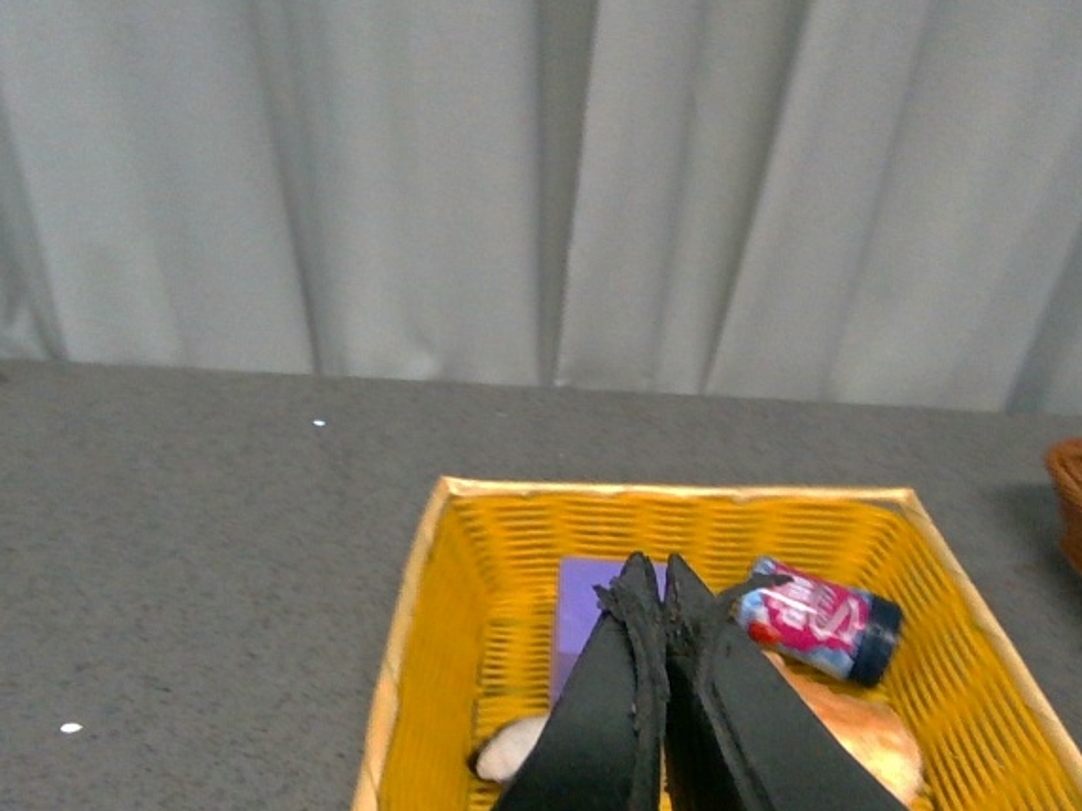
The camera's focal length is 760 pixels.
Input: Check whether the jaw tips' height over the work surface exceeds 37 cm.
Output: No
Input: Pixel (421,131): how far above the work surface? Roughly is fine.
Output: 20 cm
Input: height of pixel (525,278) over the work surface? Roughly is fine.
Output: 10 cm
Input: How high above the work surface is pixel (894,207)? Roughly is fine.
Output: 17 cm
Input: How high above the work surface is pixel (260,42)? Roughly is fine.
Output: 25 cm
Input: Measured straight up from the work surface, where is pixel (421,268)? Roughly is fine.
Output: 10 cm
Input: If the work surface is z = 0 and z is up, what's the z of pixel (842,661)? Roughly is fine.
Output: 4 cm
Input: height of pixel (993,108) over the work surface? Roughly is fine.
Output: 24 cm
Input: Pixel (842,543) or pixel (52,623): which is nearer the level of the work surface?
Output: Pixel (52,623)
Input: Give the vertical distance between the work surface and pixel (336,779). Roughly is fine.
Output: 0 cm
